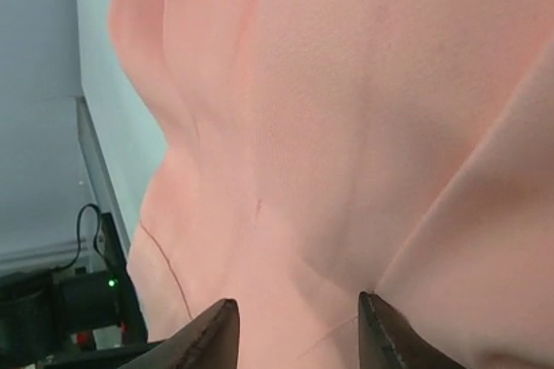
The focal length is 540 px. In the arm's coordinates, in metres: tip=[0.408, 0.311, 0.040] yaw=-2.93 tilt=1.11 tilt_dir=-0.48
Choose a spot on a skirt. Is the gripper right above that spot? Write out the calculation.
Skirt: pixel (396, 101)
Spot straight below the gripper: (375, 283)
Offset right in the image ≈ 0.009 m
Offset up in the image ≈ 0.053 m
Image right, in the arm's axes = (cos(yaw), sin(yaw)) = (cos(-2.93), sin(-2.93)) = (-0.978, -0.210)
Image up, in the arm's axes = (-sin(yaw), cos(yaw)) = (0.210, -0.978)
Move = offset right · image right + offset up · image up = 0.009 · (-0.978, -0.210) + 0.053 · (0.210, -0.978) = (0.002, -0.054) m
Target = tip + move = (0.408, 0.311) + (0.002, -0.054) = (0.410, 0.257) m
Distance to move = √(0.002² + (-0.054)²) = 0.054 m
Lined up (within 0.02 m)? 0.054 ≥ 0.02, so no
